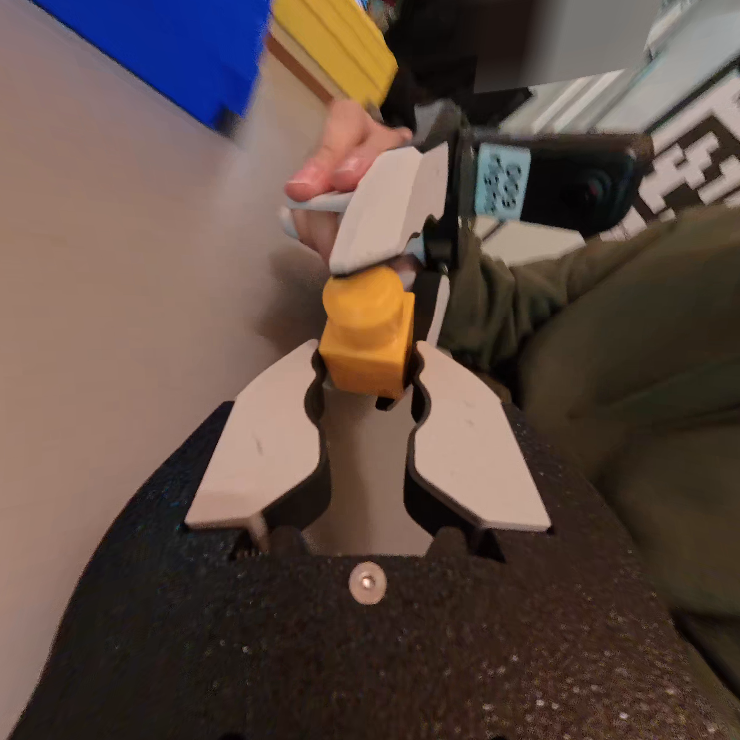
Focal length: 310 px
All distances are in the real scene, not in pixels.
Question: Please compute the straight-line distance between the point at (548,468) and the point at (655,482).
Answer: My estimate is 28.8 cm.

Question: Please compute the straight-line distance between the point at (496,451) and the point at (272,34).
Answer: My estimate is 70.6 cm.

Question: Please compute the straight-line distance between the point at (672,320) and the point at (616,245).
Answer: My estimate is 11.6 cm.

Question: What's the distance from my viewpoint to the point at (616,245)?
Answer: Depth: 35.9 cm.

